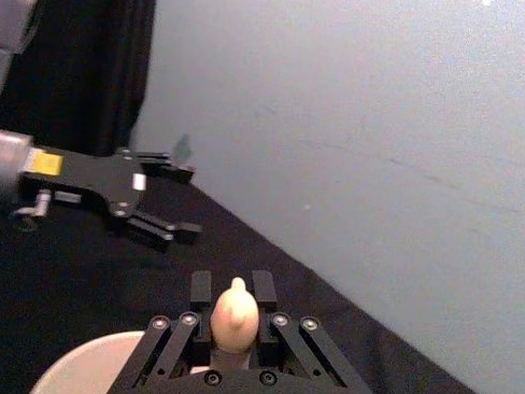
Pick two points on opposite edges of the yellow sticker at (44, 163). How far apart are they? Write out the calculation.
Physical span ≈ 2.3 cm
Edges: (33, 160), (60, 167)
Apparent span = sqrt((60 - 33)^2 + (167 - 160)^2) = 28 px
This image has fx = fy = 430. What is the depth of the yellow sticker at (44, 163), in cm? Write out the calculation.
Distance = focal length * physical span / apparent span = 430 * 2.3 / 28 = 35.3 cm
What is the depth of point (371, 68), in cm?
50.7
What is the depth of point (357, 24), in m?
0.524
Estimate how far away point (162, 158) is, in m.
0.406
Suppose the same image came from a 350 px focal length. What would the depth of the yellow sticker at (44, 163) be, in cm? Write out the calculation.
Distance = focal length * physical span / apparent span = 350 * 2.3 / 28 = 28.7 cm
